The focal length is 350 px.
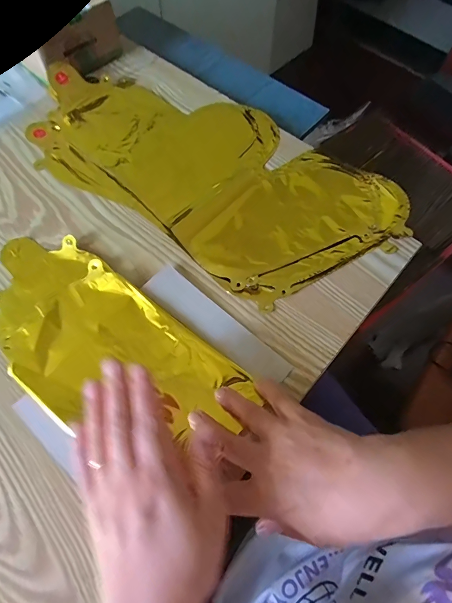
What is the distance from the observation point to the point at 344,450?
23.9cm

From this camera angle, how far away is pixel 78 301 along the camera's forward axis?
0.356m

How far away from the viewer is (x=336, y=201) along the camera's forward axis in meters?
0.412

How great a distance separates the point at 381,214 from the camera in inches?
15.90

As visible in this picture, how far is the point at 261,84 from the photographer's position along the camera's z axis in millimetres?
551

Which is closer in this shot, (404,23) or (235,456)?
(235,456)

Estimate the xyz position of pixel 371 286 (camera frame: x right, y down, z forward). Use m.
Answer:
(0.151, -0.015, 0.368)

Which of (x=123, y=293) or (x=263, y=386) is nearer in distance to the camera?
(x=263, y=386)

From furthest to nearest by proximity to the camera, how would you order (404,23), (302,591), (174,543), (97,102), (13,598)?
(404,23) → (97,102) → (302,591) → (13,598) → (174,543)

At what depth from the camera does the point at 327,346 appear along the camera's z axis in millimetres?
340

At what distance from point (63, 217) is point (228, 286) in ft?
0.692

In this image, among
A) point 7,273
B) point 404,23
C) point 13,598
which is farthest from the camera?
point 404,23

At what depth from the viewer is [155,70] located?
1.694 feet

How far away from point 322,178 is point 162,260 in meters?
0.218

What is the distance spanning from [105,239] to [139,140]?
15.2 centimetres

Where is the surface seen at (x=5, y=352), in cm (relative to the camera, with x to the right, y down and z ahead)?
(-20.7, 4.8, 33.4)

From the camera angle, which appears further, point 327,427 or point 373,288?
point 373,288

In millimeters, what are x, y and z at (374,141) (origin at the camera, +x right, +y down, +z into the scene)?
(370, -398, 882)

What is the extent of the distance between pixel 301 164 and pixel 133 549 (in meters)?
0.418

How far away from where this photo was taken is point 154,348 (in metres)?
0.332

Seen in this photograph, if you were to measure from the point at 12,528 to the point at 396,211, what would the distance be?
0.470m

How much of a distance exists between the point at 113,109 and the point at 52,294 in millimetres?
279

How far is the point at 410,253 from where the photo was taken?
389 mm
